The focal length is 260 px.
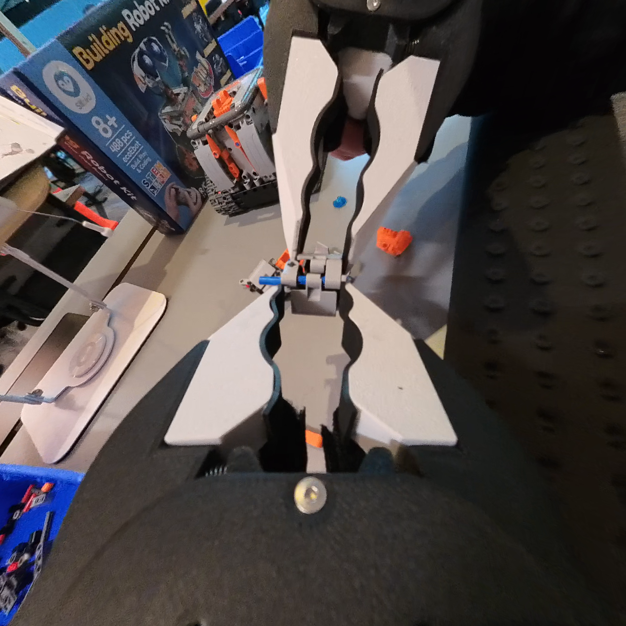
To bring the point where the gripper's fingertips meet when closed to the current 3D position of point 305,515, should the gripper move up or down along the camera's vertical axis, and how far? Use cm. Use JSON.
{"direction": "down", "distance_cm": 5.2}

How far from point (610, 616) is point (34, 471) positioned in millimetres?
265

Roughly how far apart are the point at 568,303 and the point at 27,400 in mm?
537

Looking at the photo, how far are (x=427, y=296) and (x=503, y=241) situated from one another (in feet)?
0.20

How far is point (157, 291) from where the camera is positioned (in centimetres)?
38.0

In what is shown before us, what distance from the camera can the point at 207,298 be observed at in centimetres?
32.6

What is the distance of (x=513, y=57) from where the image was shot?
183 millimetres

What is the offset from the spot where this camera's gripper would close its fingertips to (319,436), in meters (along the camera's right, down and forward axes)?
(0.004, 0.103, 0.034)

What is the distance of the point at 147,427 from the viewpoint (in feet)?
0.21

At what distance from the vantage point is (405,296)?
8.62 inches

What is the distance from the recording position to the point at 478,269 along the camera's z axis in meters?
0.18

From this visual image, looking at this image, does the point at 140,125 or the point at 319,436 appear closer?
the point at 319,436

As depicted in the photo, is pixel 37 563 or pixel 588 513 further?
pixel 37 563

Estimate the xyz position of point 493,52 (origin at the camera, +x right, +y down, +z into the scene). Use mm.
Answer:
(123, -178, 179)

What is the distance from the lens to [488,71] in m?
0.19

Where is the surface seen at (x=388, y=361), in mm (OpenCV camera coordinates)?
(24, 15, 84)

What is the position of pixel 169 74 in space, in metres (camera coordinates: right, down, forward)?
(-0.210, -0.348, 0.383)

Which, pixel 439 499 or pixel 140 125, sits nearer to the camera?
pixel 439 499

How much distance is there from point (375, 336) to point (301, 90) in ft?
0.40

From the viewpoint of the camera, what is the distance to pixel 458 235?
0.693 feet

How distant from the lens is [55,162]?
12.276 ft

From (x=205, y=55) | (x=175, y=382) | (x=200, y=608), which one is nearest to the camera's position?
(x=200, y=608)

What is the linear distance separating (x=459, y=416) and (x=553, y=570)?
2.9 cm

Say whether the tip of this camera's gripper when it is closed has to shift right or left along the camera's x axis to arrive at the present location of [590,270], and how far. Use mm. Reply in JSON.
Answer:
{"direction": "right", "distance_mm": 164}

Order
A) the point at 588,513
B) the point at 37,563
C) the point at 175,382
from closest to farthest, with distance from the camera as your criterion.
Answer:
1. the point at 175,382
2. the point at 588,513
3. the point at 37,563

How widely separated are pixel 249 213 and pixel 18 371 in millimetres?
469

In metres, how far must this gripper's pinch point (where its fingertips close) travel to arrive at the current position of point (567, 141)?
0.23
